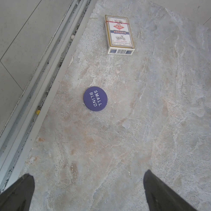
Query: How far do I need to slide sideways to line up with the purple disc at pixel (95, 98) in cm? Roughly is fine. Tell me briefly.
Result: Roughly 1 centimeter to the right.
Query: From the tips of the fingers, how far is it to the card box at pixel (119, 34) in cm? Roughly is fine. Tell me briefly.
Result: Looks like 28 centimeters.
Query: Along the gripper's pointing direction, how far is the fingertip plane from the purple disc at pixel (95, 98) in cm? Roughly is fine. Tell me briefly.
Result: Approx. 15 centimeters.
